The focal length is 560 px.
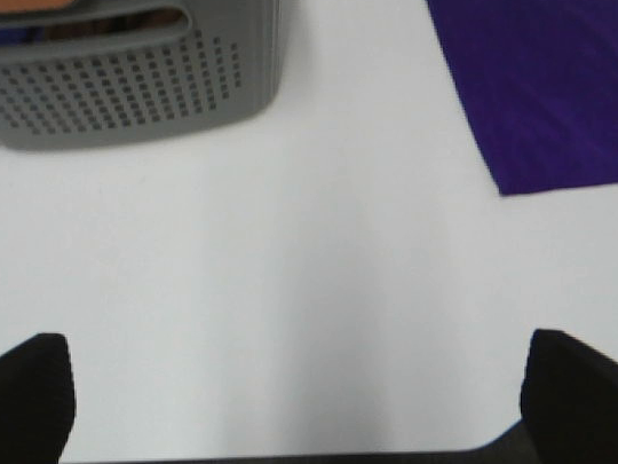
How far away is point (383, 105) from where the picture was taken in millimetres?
434

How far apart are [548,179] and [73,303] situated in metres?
0.345

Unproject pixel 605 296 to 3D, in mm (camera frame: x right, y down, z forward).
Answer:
(203, 44, 394)

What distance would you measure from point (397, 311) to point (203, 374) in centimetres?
13.5

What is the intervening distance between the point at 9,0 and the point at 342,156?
23.7 cm

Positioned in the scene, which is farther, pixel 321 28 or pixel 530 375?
pixel 321 28

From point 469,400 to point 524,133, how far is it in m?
0.203

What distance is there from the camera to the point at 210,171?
41.0 centimetres

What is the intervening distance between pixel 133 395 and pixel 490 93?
33.9cm

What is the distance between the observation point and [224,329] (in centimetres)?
37.4

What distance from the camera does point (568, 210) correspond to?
0.413 meters

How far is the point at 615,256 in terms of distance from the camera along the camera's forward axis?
404 mm

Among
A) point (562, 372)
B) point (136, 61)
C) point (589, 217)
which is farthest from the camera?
point (589, 217)

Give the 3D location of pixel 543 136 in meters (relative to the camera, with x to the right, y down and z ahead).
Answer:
(0.177, -0.072, 0.432)

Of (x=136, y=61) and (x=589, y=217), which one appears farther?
(x=589, y=217)

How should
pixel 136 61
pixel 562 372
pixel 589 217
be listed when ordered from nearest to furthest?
pixel 562 372 → pixel 136 61 → pixel 589 217

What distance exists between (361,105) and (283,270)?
14.3 cm

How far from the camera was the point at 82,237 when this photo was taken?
39.0cm

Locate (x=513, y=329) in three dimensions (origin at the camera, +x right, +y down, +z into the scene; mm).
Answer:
(136, 65, 383)

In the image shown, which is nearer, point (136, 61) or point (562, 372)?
point (562, 372)

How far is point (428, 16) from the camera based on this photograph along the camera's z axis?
46.2 centimetres

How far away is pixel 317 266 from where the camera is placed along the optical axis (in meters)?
0.390

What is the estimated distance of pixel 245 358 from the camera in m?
0.368
